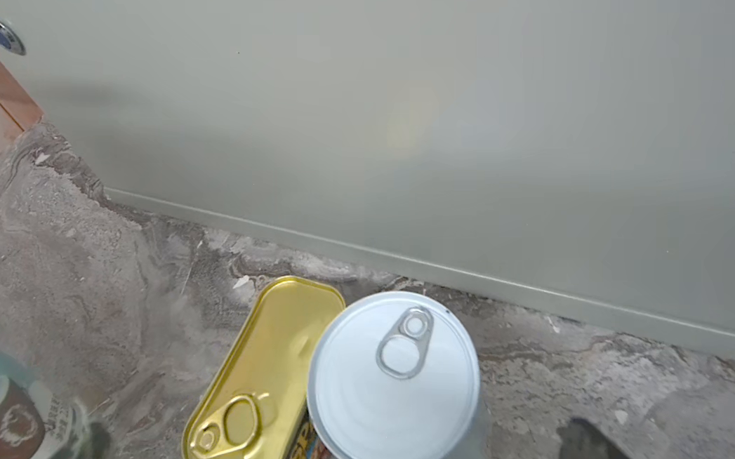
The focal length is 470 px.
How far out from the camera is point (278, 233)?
1.127ft

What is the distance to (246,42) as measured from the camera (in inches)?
8.26

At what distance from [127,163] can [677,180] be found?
14.39 inches

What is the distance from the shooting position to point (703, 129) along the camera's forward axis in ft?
0.520

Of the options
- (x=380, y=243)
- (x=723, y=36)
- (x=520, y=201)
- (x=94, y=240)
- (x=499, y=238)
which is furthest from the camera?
(x=94, y=240)

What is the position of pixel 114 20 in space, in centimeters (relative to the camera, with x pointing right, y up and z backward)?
(-13.9, 10.8, -23.7)

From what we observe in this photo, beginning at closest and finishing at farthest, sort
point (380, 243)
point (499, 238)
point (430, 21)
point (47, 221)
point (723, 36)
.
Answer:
point (723, 36), point (430, 21), point (499, 238), point (380, 243), point (47, 221)

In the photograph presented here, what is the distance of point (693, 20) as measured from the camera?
0.134 meters

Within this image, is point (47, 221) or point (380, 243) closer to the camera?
point (380, 243)

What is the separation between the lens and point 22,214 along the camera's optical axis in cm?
47.6

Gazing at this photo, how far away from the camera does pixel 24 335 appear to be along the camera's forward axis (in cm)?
36.9

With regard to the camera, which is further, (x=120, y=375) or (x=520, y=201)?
(x=120, y=375)

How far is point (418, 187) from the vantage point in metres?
0.240

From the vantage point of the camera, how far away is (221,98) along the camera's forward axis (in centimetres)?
25.1

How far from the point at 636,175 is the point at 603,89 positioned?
1.57 inches

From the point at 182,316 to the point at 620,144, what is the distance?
0.293 m

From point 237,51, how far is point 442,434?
0.593 feet

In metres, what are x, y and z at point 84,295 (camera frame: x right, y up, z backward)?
(-0.235, -0.049, -0.379)

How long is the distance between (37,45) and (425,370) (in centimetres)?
31.1

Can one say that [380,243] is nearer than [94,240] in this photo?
Yes

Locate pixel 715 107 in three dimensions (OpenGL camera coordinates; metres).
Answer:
(0.107, 0.036, -0.152)

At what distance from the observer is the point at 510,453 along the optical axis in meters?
0.240

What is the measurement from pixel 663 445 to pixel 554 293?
7.3 cm
